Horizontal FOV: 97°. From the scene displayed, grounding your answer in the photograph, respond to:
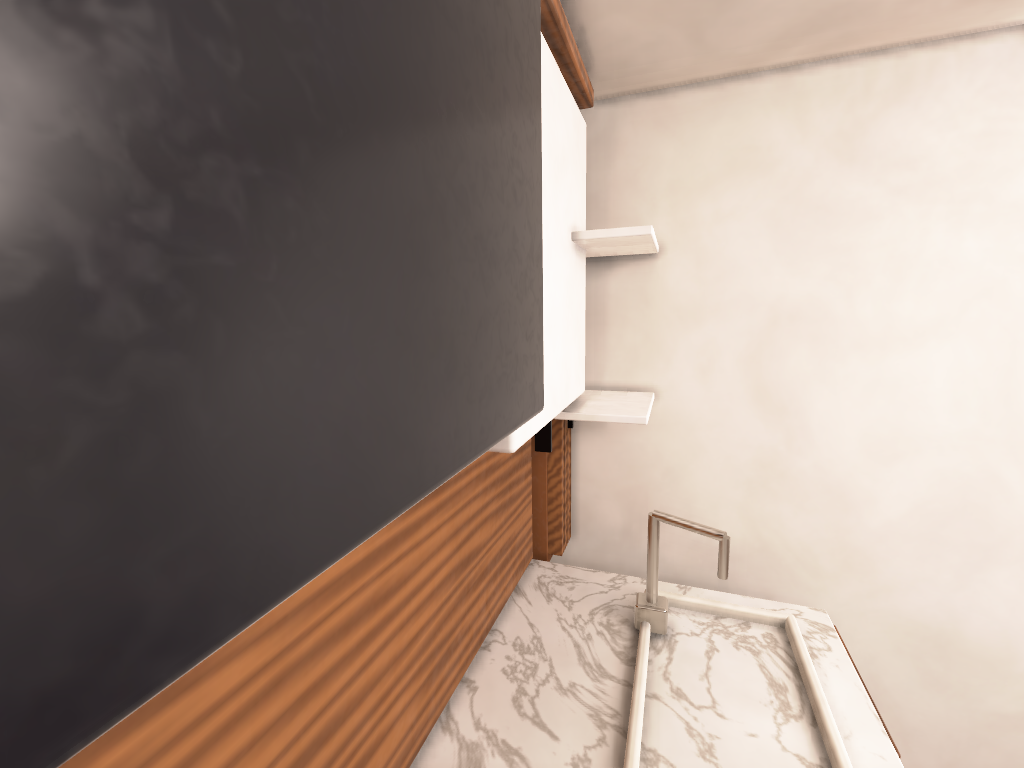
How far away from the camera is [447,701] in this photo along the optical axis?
1168 millimetres

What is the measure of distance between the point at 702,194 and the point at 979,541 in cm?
151.5

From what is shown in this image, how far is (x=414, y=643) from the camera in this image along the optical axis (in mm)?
1004

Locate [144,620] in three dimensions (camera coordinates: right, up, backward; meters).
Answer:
(-0.184, -0.119, -0.226)

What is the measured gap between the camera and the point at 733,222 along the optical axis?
1628mm

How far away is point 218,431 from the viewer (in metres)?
0.26

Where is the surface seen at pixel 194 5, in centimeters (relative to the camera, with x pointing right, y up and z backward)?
(-16.8, 20.0, -23.8)

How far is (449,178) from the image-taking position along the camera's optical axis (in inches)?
19.93

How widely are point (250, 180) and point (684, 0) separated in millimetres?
1400

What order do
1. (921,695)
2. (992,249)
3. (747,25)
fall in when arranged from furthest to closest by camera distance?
(921,695), (992,249), (747,25)

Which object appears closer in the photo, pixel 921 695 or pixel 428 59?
pixel 428 59

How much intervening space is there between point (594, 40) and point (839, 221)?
3.276 feet

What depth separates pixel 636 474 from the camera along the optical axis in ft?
6.19

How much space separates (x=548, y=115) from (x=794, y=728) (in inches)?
63.20

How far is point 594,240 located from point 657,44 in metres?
0.62

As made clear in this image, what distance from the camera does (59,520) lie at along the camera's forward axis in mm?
193

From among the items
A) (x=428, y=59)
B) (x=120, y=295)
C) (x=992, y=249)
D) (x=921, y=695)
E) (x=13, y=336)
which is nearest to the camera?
(x=13, y=336)

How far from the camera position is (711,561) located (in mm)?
1835

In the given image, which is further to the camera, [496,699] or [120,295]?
[496,699]

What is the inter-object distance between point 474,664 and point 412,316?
48.34 inches

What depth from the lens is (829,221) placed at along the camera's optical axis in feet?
5.02

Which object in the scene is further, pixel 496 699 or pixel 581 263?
pixel 581 263

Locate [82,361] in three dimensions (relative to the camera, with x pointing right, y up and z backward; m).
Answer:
(-0.189, 0.010, -0.199)
